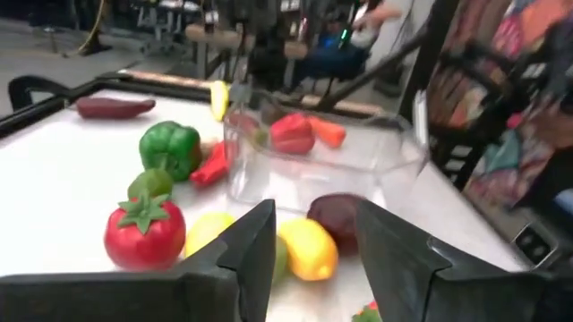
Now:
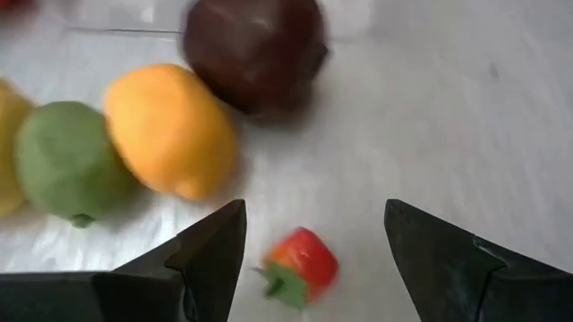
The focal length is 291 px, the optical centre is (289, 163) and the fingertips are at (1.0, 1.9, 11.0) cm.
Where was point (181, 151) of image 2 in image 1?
[323, 254]
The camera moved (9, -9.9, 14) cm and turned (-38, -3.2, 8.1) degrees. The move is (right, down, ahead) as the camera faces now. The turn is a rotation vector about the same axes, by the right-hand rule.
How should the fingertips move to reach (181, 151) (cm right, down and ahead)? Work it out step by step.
In image 1: (323, 254)
Lens distortion: small
Without the rotation = (323, 254) rotated by (38, 3.2, -8.1) degrees = (340, 47)
Shift in x = 340 − 181 = 159 px
Pixels from centre = 340 − 289 = 51 px
Depth = (focal length × move right − pixels from centre × move ahead) / shift = (291 × 9 − 51 × 14) / 159 = (2619 − 714) / 159 = 1905 / 159 = 12.0 cm
Right of the camera = (x − centre x) × depth / focal length = (181 − 289) × 12.0 / 291 = -4.5 cm
Down from the camera = (y − centre y) × depth / focal length = (151 − 163) × 12.0 / 291 = -0.5 cm
From the fingertips = (right, down, depth) − fingertips = (-4.5, -0.5, 12.0) − (1.0, 1.9, 11.0) = (-5.5, -2.4, 1.0) cm
Between the fingers? no
